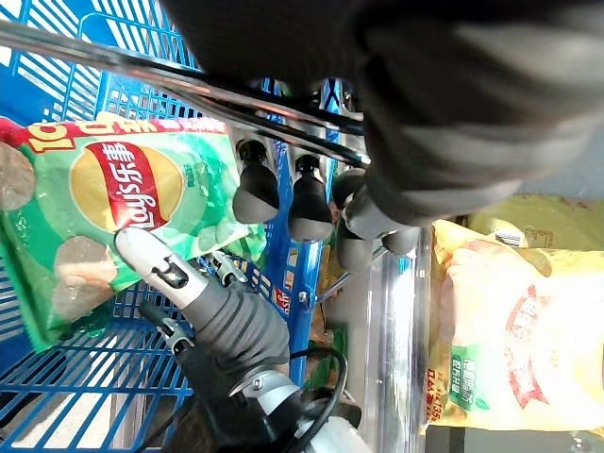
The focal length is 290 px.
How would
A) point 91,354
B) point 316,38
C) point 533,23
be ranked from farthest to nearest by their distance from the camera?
point 91,354, point 316,38, point 533,23

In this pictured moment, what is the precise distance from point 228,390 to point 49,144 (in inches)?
8.27

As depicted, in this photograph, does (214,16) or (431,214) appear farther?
(431,214)

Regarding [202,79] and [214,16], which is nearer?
[214,16]

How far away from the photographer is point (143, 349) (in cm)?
33.7

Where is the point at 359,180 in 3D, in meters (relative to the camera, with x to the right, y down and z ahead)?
(0.022, -0.028, 0.130)

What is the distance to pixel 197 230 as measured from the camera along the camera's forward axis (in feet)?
0.822

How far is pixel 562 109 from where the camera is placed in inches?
1.94

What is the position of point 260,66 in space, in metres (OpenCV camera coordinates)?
(-0.012, -0.045, 0.076)

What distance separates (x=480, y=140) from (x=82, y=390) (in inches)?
14.33

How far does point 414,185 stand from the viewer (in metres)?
0.073

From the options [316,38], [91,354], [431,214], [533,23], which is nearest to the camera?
[533,23]

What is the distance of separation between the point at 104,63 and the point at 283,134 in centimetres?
6.1

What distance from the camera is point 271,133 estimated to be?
0.365 ft

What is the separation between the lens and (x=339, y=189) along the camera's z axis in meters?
0.137

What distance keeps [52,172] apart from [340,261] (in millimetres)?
214

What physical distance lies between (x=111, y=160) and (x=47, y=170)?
4.0cm

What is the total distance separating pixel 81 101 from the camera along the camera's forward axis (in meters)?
0.332

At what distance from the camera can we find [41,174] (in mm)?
205

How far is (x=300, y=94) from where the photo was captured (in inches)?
3.79

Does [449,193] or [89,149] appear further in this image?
[89,149]

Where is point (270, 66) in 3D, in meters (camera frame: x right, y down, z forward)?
(-0.010, -0.044, 0.075)

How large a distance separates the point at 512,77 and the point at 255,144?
0.097m
